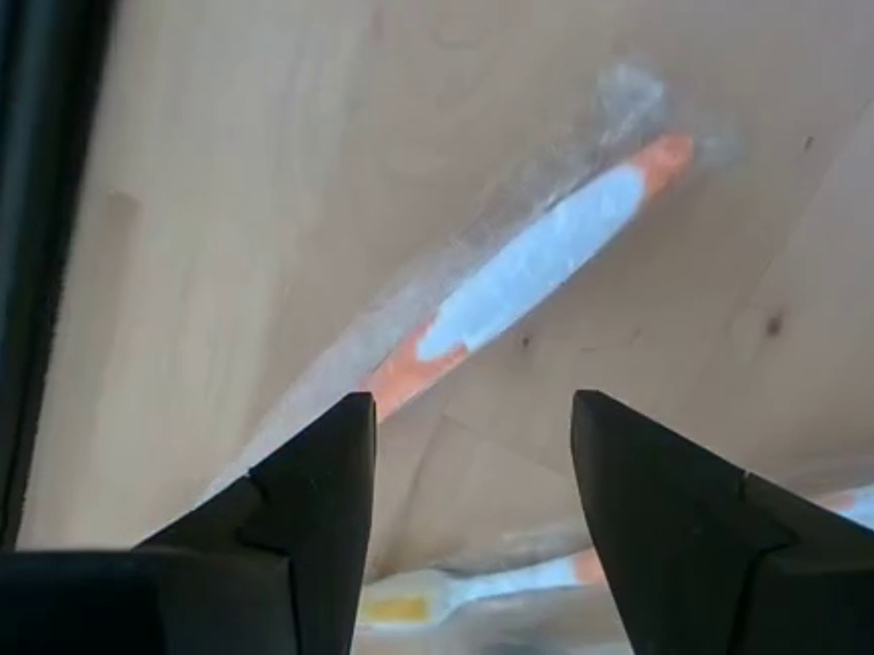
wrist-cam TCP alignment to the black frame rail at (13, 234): Left 11.0 cm and up 1.5 cm.
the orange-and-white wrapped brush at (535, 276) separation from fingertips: 4.2 cm.
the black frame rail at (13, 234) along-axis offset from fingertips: 6.1 cm.
